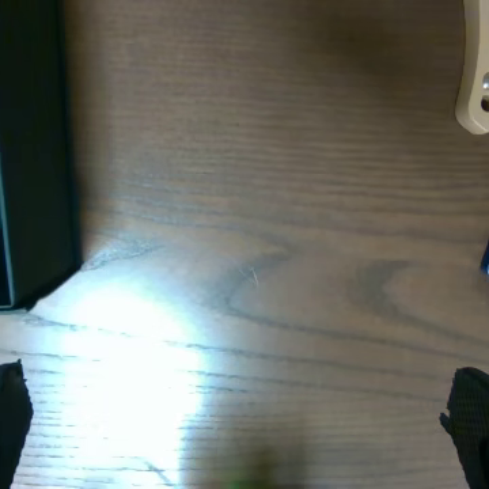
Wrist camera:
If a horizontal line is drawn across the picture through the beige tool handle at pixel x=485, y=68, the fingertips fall below it.
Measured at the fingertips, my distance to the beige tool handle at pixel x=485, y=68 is 24.8 cm.
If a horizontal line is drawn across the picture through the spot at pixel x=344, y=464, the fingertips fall above it.
